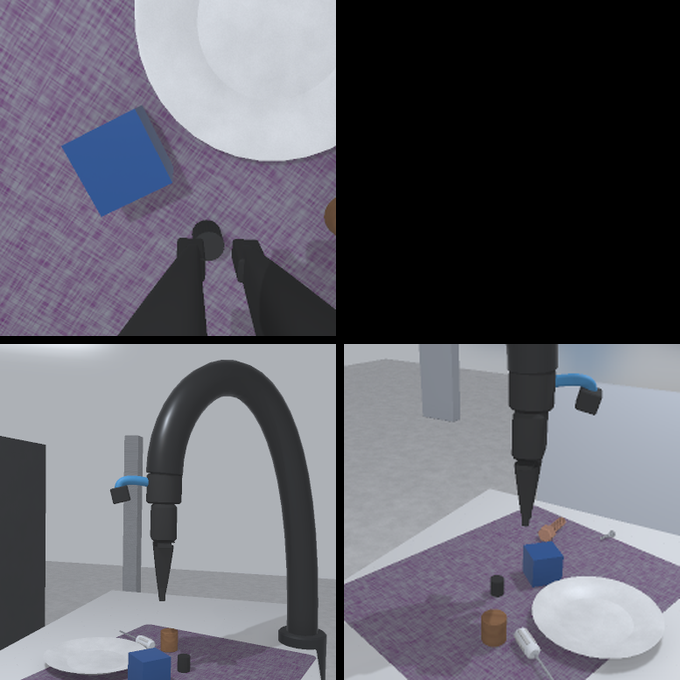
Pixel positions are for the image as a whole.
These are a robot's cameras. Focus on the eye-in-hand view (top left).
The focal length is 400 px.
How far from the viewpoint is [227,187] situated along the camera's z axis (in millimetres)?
272

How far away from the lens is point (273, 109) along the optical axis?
254 mm

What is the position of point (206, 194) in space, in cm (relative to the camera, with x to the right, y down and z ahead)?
(2.7, 1.9, 27.3)

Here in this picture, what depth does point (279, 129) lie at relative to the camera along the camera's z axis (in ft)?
0.827

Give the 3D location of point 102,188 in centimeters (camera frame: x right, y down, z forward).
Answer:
(-3.7, 1.2, 22.7)

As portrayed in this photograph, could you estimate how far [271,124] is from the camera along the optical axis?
0.252 metres

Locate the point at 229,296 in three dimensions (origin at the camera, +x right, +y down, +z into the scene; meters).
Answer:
(0.046, 0.095, 0.288)

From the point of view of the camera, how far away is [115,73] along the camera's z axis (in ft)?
0.851

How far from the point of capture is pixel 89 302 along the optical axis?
29.2 centimetres

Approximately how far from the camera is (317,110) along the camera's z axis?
25.0 cm

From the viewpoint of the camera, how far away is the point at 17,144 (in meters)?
0.270

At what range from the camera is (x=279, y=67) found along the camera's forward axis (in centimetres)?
25.2
